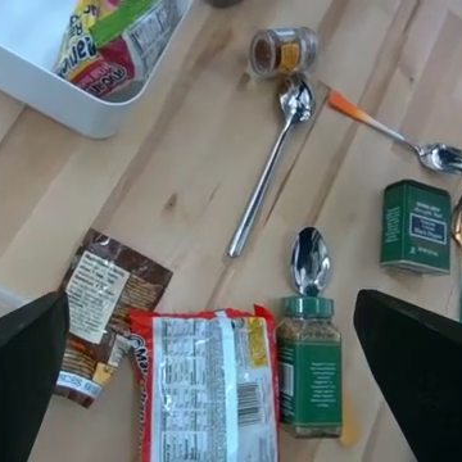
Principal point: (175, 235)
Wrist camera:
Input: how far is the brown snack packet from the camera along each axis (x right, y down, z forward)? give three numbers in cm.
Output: (-5.9, 5.6, 31.5)
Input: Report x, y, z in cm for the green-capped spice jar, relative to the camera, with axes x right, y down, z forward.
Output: (10.6, 10.2, 32.1)
